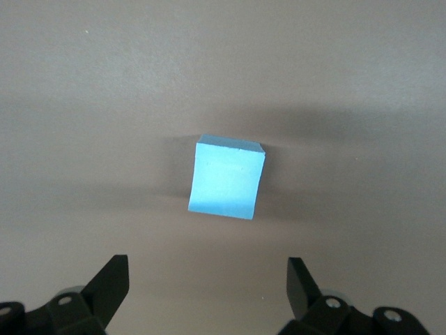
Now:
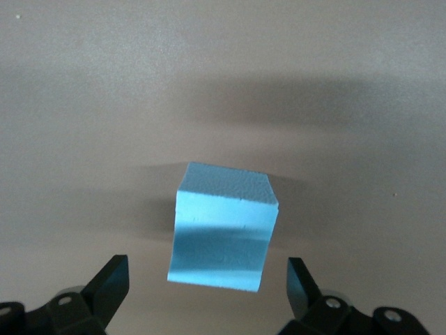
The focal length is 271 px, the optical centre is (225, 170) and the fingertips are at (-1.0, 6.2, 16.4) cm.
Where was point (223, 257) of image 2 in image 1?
[227, 191]
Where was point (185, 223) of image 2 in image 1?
[201, 166]
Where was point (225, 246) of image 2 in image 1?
[229, 182]
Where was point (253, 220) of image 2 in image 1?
[248, 164]
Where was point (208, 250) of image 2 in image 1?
[217, 185]
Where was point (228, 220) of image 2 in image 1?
[231, 164]
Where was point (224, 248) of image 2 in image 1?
[228, 184]
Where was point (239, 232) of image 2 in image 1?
[238, 172]
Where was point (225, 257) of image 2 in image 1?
[229, 191]
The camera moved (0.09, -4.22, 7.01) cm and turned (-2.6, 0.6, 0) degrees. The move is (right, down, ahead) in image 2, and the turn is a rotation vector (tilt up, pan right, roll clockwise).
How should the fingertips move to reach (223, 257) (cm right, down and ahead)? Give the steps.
Match in image 1: (227, 191)
Lens distortion: small
Without the rotation = (227, 191) rotated by (2.6, -0.6, 0) degrees = (224, 179)
Shift in y = 179 − 257 = -78 px
Pixels from centre = 179 − 170 = 9 px
Depth = (focal length × move down − pixels from centre × move ahead) ÷ shift = (271 × (-4.22) − 9 × 7.01) ÷ (-78) = (-1143.62 − 63.09) ÷ (-78) = -1206.71 ÷ (-78) = 15.5 cm
Right of the camera = (x − centre x) × depth ÷ focal length = (223 − 225) × 15.5 ÷ 271 = -0.1 cm
Down from the camera = (y − centre y) × depth ÷ focal length = (257 − 170) × 15.5 ÷ 271 = 5.0 cm
From the fingertips = (right, down, depth) − fingertips = (-0.1, 5.0, 15.5) − (-1.0, 6.2, 16.4) = (0.9, -1.2, -0.9) cm
Between the fingers? maybe
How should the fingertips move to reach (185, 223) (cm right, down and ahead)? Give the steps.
Match in image 1: (201, 166)
Lens distortion: small
Without the rotation = (201, 166) rotated by (2.6, -0.6, 0) degrees = (198, 154)
Shift in y = 154 − 223 = -69 px
Pixels from centre = 154 − 170 = -16 px
Depth = (focal length × move down − pixels from centre × move ahead) ÷ shift = (271 × (-4.22) − (-16) × 7.01) ÷ (-69) = (-1143.62 − (-112.16)) ÷ (-69) = -1031.46 ÷ (-69) = 14.9 cm
Right of the camera = (x − centre x) × depth ÷ focal length = (185 − 225) × 14.9 ÷ 271 = -2.2 cm
Down from the camera = (y − centre y) × depth ÷ focal length = (223 − 170) × 14.9 ÷ 271 = 2.9 cm
From the fingertips = (right, down, depth) − fingertips = (-2.2, 2.9, 14.9) − (-1.0, 6.2, 16.4) = (-1.2, -3.3, -1.5) cm
Between the fingers? no
